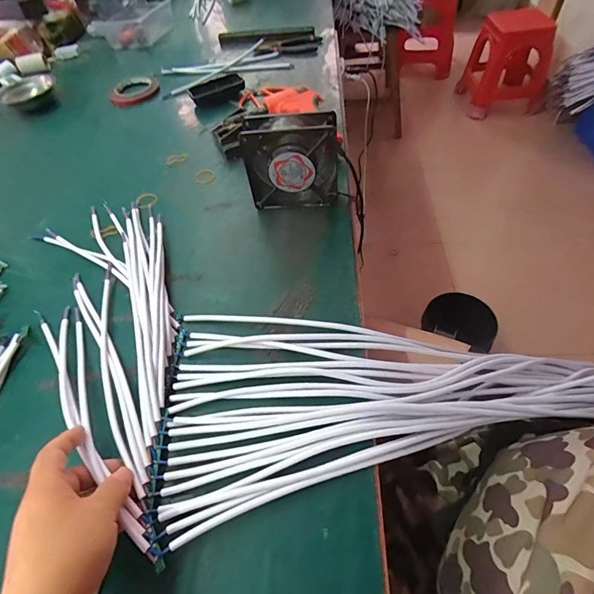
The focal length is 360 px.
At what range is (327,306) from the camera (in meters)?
0.426

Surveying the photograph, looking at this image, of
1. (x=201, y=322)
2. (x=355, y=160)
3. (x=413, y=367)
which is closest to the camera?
(x=413, y=367)

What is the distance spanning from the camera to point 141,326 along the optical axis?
412mm

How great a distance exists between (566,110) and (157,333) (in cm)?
184.4

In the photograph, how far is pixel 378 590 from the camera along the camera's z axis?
10.82 inches

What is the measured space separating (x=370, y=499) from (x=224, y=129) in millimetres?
578

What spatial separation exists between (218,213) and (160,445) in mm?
342

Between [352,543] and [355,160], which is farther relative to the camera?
[355,160]

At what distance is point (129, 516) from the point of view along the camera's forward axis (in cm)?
29.9

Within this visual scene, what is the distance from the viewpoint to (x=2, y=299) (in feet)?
1.583

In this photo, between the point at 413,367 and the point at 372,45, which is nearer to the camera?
the point at 413,367

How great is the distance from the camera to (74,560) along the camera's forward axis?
222 mm

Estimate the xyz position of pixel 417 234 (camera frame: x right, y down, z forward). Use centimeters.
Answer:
(54.8, -28.5, 164.5)

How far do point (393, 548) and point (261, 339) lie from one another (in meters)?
0.325

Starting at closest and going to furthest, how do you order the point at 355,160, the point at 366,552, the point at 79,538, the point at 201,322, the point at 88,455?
the point at 79,538
the point at 366,552
the point at 88,455
the point at 201,322
the point at 355,160

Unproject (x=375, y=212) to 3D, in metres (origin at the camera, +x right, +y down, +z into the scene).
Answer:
(0.363, -0.388, 1.664)

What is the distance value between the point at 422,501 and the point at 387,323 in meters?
0.248

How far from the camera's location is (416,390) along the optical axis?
364 mm

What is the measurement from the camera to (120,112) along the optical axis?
79.9 centimetres

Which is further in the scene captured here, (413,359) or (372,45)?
(372,45)

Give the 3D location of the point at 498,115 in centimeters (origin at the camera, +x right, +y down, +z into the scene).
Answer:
(100.2, -90.0, 179.2)

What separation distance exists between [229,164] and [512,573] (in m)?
0.613

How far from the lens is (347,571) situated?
0.282m
